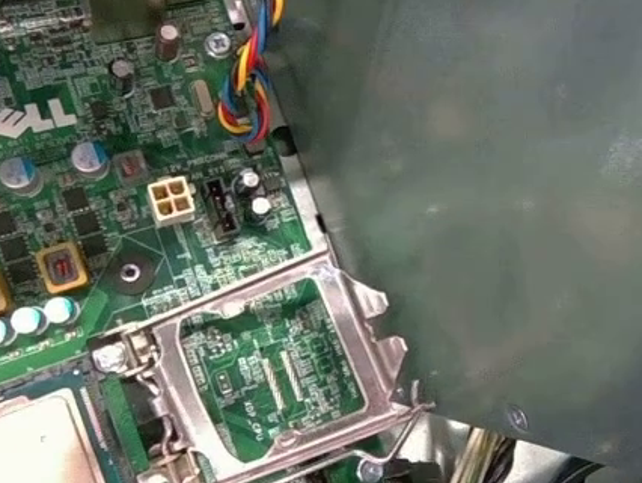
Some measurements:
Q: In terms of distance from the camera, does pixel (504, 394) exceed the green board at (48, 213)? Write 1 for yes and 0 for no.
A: 0
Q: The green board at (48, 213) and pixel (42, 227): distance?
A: 0.4 centimeters
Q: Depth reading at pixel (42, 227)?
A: 16.1 centimeters
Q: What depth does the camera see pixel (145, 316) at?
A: 16.5 centimeters
